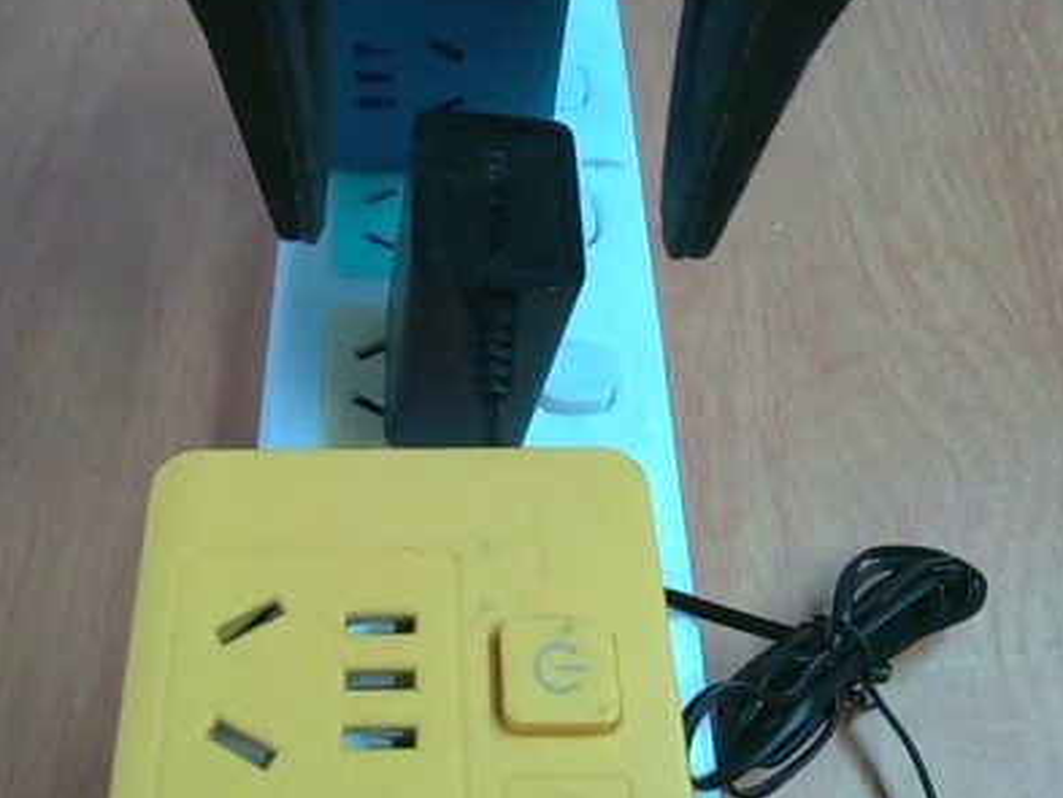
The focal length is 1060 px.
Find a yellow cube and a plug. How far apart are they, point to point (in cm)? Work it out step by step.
Yellow cube: at (404, 747), depth ≈ 11.1 cm
Plug: at (485, 274), depth ≈ 15.3 cm
Gap in the image plane ≈ 5.9 cm
Depth gap = 15.3 − 11.1 = 4.2 cm
Straight-line distance = √(gap in the image plane² + depth gap²) = √(5.9² + 4.2²) = 7.2 cm
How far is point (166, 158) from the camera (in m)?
0.277
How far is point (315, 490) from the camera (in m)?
0.123
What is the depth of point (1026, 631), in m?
0.210
